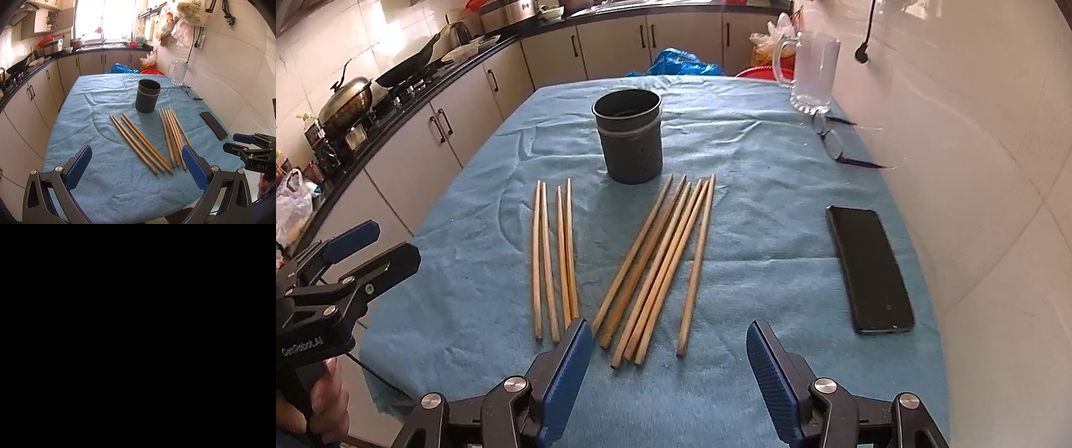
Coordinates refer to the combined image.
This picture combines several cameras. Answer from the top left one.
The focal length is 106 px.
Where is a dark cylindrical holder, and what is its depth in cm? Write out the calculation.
Pixel: (148, 95)
Edges: (136, 93), (157, 99)
Span in the image = sqrt((157 - 136)**2 + (99 - 93)**2) = 22 px
True span ~ 7.2 cm
Distance = focal length * true span / span in the image = 106 * 7.2 / 22 = 34.7 cm
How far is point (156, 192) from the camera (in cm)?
18.3
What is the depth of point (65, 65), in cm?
116.7
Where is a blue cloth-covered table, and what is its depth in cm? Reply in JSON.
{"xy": [103, 186], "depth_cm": 18.3}
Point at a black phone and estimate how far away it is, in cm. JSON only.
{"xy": [213, 125], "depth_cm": 36.3}
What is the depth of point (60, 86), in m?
1.308
